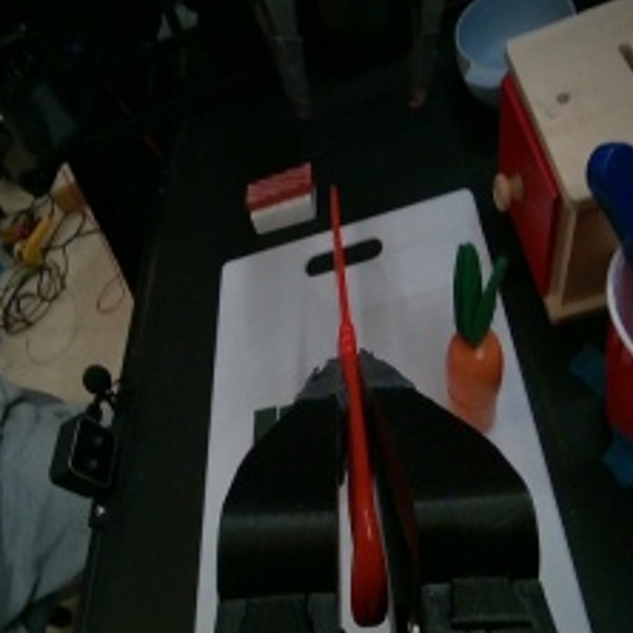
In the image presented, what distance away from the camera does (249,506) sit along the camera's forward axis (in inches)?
2.95

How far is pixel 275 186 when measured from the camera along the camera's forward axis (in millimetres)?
493

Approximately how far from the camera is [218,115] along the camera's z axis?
0.656 meters

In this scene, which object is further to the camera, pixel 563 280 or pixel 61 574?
pixel 61 574

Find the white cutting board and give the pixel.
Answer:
(394,360)

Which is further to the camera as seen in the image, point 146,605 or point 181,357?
point 181,357

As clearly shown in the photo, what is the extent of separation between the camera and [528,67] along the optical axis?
345mm

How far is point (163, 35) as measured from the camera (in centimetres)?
76.8

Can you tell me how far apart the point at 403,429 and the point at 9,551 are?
0.695m

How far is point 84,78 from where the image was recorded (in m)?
0.769

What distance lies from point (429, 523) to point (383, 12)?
1.894 feet

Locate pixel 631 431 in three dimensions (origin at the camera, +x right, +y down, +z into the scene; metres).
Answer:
(0.206, 0.057, 0.283)

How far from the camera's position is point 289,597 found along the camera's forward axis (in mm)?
72

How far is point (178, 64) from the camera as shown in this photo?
763 mm

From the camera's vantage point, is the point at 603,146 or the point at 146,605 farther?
the point at 146,605

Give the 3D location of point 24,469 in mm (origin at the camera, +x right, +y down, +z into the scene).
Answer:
(-404, 158, 624)

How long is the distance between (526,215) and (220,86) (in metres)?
0.466

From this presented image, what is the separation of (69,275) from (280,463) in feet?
6.399
